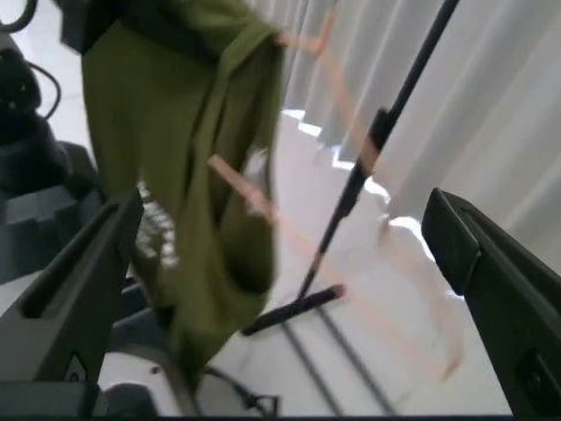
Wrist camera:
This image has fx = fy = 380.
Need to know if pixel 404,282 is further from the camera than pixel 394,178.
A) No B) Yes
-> A
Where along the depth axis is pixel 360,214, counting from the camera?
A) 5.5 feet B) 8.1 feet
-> A
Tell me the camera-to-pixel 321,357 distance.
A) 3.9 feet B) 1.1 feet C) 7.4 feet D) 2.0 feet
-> A
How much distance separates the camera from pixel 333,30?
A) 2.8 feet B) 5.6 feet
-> B
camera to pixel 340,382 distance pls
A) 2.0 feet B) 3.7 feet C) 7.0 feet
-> B
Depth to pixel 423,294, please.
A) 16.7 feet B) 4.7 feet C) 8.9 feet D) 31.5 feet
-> B
